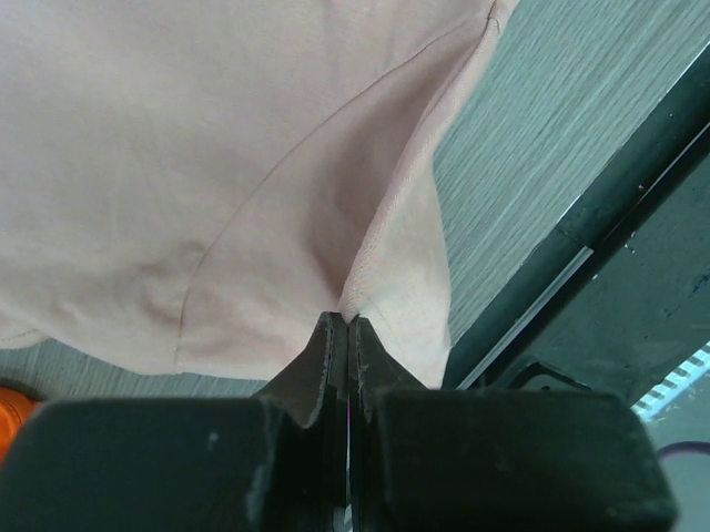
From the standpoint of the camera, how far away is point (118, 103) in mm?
171

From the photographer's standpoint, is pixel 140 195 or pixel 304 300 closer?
pixel 140 195

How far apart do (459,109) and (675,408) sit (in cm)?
26.8

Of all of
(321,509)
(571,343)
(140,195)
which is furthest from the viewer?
(571,343)

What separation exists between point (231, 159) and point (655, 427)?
0.336m

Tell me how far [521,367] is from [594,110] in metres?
0.156

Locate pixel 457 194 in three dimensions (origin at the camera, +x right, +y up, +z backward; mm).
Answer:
(48, 35, -208)

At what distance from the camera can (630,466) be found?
0.031 meters

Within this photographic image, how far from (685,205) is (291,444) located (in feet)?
0.843

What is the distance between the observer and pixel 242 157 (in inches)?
7.36

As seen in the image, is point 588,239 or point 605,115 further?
point 588,239

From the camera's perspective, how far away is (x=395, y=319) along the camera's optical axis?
18.5 cm

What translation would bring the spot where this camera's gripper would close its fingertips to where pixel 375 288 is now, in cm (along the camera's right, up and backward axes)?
(1.1, 1.0, -1.8)

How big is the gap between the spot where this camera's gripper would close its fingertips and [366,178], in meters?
0.075

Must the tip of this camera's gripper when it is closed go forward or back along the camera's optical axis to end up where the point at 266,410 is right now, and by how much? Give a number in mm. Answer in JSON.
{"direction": "back", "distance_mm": 115}

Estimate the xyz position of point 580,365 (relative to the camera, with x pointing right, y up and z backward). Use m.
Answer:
(0.141, -0.061, -0.271)

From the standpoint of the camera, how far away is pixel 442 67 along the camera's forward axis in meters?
0.173

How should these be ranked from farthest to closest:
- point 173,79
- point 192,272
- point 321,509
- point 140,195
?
1. point 192,272
2. point 140,195
3. point 173,79
4. point 321,509

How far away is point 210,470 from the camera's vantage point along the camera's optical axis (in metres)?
0.031

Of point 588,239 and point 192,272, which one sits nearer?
point 192,272

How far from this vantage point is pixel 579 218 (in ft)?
0.776

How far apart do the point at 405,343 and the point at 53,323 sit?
15.7 centimetres

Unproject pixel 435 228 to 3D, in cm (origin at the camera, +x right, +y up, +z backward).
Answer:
(3.4, 1.7, -18.8)

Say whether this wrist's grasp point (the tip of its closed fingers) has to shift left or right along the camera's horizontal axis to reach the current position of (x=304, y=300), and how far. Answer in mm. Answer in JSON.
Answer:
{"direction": "left", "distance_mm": 23}

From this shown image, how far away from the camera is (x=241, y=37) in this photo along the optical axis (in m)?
0.164

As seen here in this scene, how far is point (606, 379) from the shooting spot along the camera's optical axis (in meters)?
0.277

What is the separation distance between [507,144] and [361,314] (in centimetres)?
10.8
